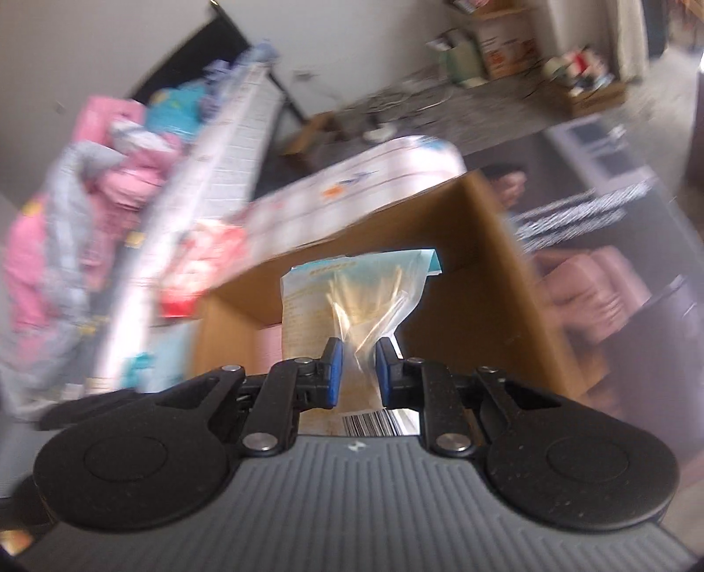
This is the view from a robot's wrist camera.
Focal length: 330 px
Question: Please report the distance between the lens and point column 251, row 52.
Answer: Approximately 1344 millimeters

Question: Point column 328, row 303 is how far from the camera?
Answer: Approximately 148 millimeters

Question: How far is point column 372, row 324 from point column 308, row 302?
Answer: Approximately 35 millimeters

